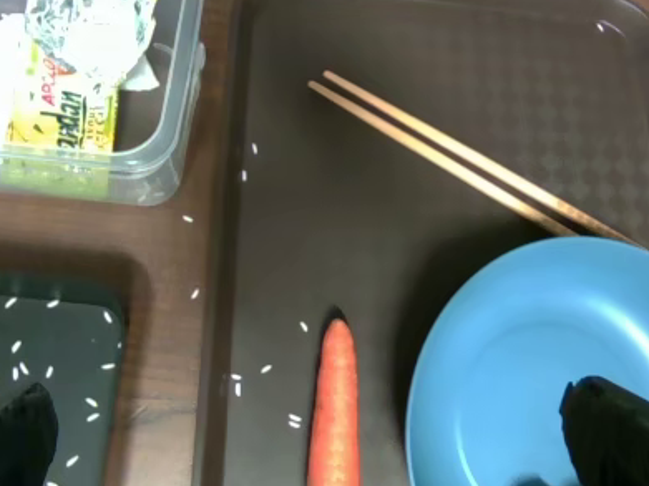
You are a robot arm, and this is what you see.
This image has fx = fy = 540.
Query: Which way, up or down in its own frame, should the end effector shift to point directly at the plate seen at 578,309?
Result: down
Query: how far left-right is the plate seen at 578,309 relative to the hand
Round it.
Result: 6 in right
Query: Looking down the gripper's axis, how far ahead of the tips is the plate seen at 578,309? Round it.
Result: roughly 7 in
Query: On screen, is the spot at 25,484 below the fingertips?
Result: yes
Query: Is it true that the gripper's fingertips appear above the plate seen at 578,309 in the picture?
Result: no
